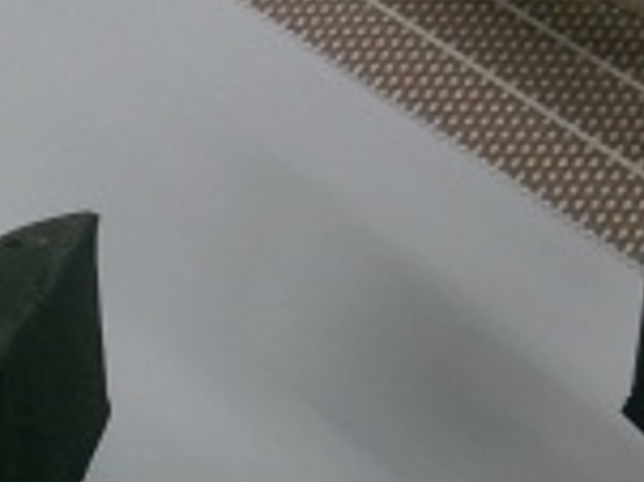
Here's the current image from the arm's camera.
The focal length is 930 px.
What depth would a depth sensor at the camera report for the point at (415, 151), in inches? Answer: 5.9
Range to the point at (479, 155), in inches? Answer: 5.8
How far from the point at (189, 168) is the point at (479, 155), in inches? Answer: 1.8
